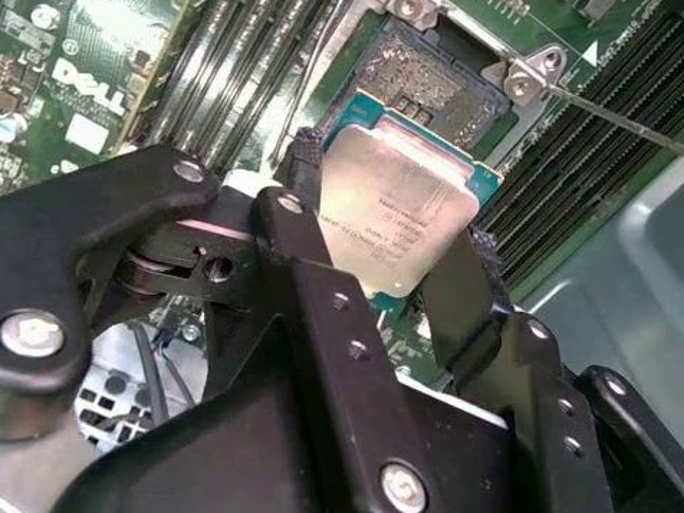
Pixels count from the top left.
- What's the distance from my viewpoint to the socket at pixel (436, 75)?
A. 283 mm B. 419 mm C. 192 mm
- C. 192 mm
- I'd like to know the distance between the cpu at pixel (398, 199) and the motherboard at pixel (99, 40).
A. 187 mm B. 122 mm
- B. 122 mm
- depth from camera for the cpu at pixel (398, 199)
A. 389 mm B. 88 mm C. 145 mm D. 237 mm
- C. 145 mm
